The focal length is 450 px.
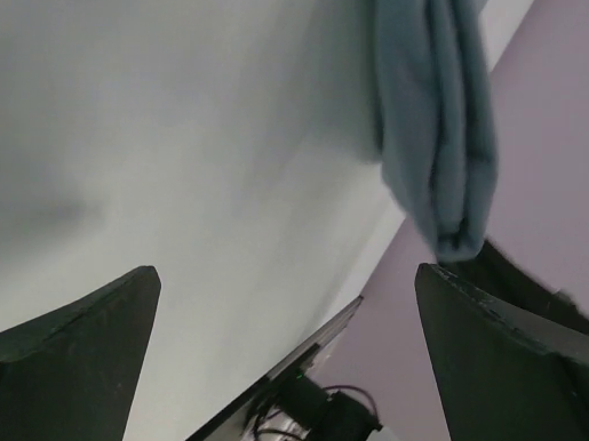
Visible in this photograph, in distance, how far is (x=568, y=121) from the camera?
2.337 feet

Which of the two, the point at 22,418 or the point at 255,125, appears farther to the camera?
the point at 255,125

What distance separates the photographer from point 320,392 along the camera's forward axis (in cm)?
64.3

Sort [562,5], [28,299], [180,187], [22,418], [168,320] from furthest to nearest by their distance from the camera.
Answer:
[562,5] > [168,320] > [180,187] > [28,299] > [22,418]

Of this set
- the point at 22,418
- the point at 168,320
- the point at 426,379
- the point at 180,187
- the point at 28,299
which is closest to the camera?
the point at 22,418

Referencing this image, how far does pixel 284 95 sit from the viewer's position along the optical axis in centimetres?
20.5

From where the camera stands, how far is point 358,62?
0.843ft

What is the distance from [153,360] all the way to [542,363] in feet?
0.72

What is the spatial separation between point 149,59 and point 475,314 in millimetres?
112

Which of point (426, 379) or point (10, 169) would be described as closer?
point (10, 169)

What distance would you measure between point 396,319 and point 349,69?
723 millimetres

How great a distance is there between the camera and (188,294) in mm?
241

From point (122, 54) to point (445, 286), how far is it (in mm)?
109

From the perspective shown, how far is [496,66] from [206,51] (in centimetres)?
71.9

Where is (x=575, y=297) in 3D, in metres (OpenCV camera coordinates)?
(0.468, 0.128, 0.743)

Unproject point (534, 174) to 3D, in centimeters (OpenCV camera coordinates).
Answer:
(40.0, -7.8, 74.5)

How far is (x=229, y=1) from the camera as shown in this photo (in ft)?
0.47

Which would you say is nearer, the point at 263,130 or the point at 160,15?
the point at 160,15

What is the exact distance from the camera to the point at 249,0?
0.496 feet

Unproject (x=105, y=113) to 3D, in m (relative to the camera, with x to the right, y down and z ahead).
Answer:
(-0.054, -0.031, 0.127)

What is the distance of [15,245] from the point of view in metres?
0.12

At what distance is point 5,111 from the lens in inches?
4.03

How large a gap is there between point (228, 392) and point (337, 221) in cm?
20.4
